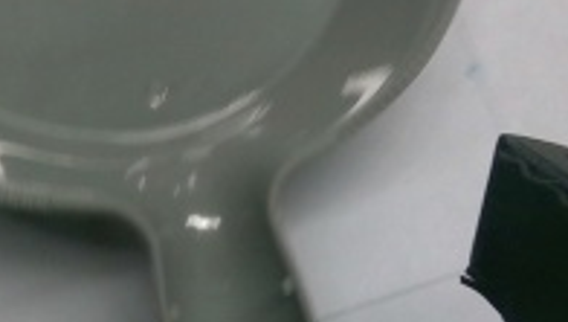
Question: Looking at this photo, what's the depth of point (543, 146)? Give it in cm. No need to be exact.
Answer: 10 cm

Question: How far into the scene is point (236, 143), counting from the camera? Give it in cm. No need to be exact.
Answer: 16 cm

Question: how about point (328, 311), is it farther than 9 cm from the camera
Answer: yep

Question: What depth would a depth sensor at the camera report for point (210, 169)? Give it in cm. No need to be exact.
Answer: 16 cm

